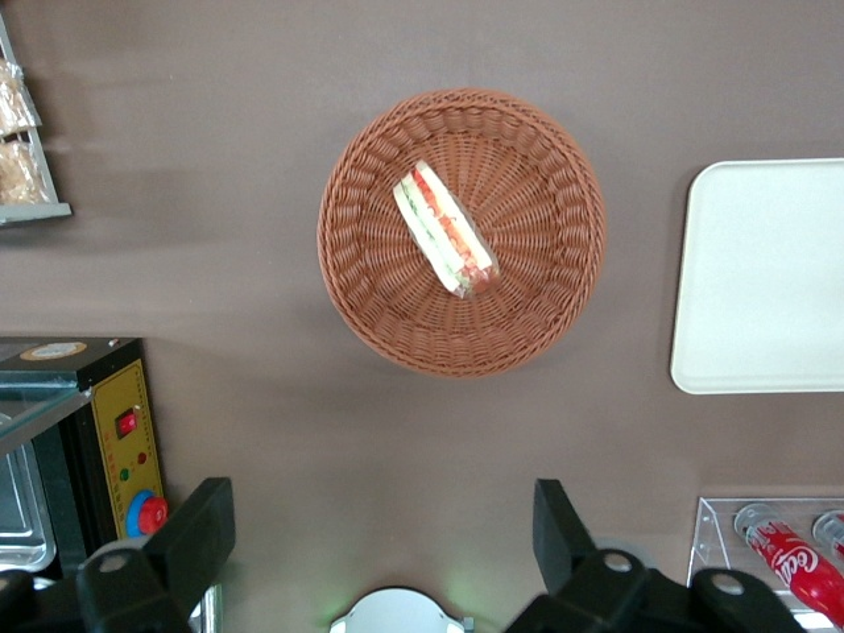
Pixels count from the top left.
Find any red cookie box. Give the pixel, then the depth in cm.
No red cookie box visible.

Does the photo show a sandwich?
Yes.

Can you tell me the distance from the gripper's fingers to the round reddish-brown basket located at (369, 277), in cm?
~43.1 cm.

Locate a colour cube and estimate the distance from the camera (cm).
Not in this picture.

